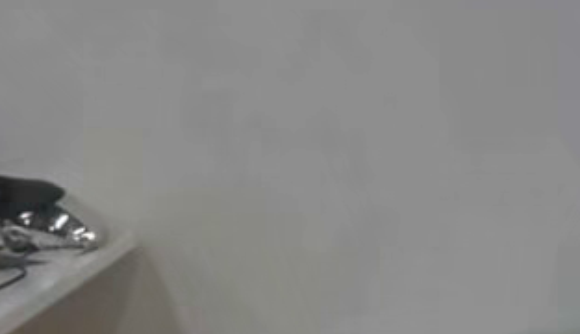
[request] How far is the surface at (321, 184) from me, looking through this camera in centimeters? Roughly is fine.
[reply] About 74 cm
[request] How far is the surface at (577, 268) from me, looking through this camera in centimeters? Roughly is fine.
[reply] About 71 cm
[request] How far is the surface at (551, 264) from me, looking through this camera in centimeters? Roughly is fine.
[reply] About 71 cm
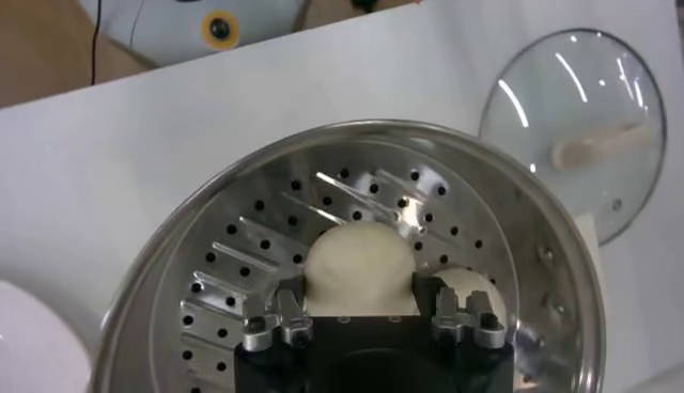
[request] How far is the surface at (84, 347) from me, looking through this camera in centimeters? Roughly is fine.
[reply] About 34 cm
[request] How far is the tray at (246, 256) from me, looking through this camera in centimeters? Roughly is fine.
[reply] About 24 cm
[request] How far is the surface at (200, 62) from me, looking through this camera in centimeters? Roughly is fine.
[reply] About 36 cm
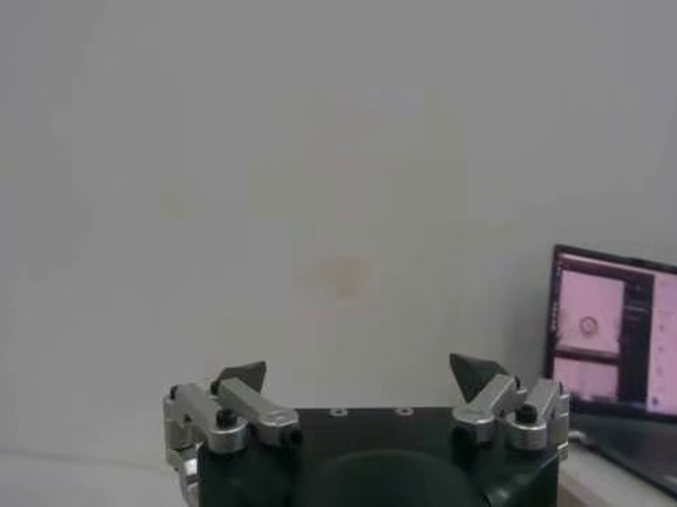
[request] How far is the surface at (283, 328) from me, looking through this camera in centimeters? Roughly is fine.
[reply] About 68 cm
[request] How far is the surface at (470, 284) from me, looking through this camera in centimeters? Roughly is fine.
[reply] About 73 cm
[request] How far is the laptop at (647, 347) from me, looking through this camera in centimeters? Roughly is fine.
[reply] About 68 cm
